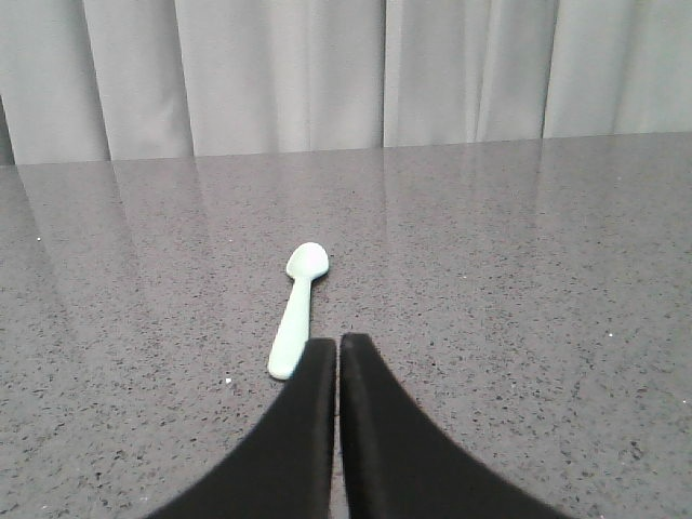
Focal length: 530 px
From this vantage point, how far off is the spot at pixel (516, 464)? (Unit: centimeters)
About 23.6 cm from the camera.

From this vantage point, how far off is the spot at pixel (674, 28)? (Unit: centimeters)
About 73.2 cm from the camera.

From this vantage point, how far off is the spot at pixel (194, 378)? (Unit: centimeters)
About 30.1 cm from the camera.

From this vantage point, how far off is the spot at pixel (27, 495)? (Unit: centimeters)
About 23.3 cm from the camera.

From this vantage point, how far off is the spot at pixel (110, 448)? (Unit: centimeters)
About 25.7 cm from the camera.

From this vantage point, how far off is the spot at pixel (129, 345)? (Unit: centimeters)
About 33.6 cm from the camera.

